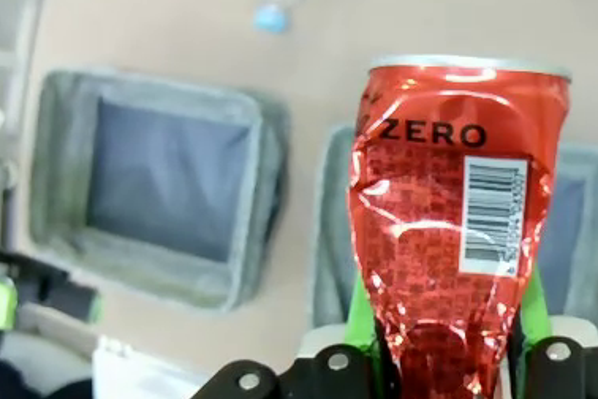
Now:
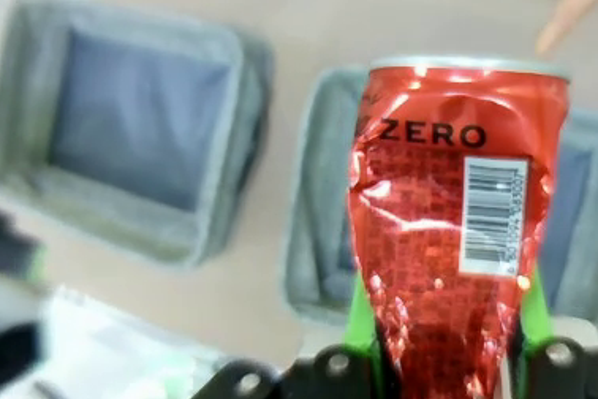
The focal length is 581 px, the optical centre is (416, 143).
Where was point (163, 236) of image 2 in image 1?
[199, 285]
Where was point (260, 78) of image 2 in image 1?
[278, 136]
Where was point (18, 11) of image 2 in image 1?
[48, 84]
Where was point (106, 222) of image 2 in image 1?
[146, 275]
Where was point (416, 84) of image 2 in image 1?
moved
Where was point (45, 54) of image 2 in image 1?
[77, 125]
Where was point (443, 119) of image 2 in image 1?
moved
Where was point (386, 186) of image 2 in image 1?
moved
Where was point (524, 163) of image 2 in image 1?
moved
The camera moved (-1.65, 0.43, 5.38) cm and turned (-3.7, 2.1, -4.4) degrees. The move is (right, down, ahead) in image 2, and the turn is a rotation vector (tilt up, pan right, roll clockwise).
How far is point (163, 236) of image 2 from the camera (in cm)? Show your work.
In image 1: (199, 285)
Lens distortion: too large to triangulate
Depth by eye ≈ 54.2 cm
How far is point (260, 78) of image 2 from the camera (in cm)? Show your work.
In image 1: (278, 136)
Lens distortion: small
Without the rotation = (278, 136) rotated by (3.7, -2.1, 4.4) degrees = (257, 87)
Shift in y = 87 - 78 = 9 px, too small to triangulate
Depth by eye ≈ 51.8 cm
